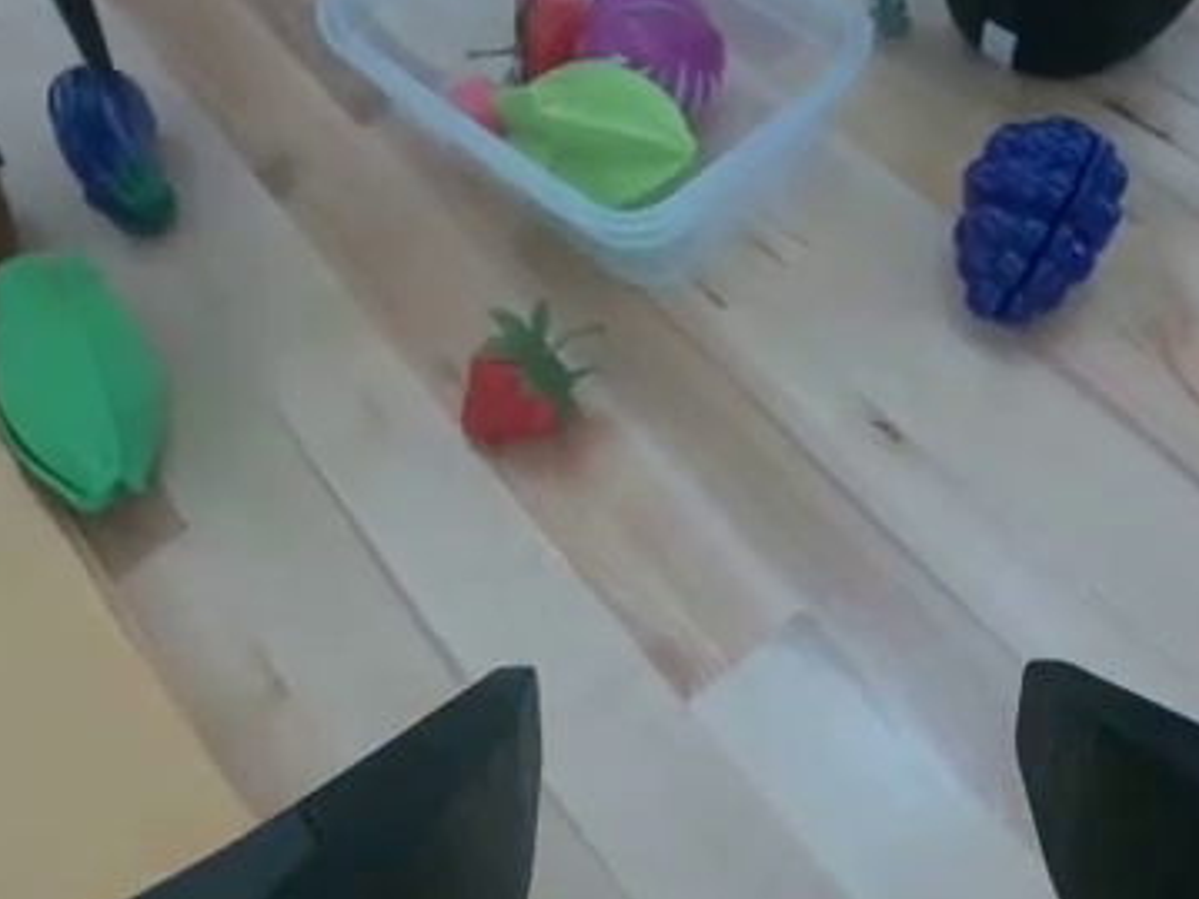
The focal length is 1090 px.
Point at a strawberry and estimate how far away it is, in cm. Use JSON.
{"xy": [522, 379], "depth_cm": 32.4}
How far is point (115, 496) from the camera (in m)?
0.335
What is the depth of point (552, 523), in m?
0.333
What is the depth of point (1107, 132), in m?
0.382
